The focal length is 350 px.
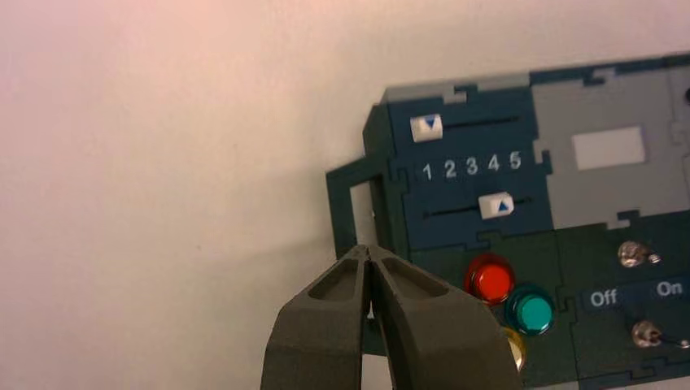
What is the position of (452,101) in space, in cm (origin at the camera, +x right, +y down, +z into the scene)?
(7.4, -6.6, 24.0)

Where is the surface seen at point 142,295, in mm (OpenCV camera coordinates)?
(-159, 77, 276)

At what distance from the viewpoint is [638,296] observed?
0.238 metres

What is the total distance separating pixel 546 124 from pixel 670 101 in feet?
0.302

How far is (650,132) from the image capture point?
245 mm

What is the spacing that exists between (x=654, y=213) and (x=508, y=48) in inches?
6.90

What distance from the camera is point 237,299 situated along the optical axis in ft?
0.911

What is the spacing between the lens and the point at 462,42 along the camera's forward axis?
312mm

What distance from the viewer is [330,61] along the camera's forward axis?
30.3 cm

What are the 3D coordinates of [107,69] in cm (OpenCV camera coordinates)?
(-20.0, -10.9, 29.6)

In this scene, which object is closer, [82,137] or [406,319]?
[406,319]

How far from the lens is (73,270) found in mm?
274

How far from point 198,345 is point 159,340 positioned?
30 millimetres

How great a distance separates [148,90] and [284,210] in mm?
155

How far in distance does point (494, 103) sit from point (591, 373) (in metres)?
0.193

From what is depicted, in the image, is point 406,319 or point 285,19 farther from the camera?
point 285,19

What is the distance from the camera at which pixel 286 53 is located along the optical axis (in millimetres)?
301

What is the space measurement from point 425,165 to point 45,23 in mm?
339

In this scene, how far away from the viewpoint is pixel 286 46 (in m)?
0.302

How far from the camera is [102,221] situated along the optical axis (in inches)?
11.02

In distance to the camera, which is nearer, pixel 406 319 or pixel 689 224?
pixel 406 319
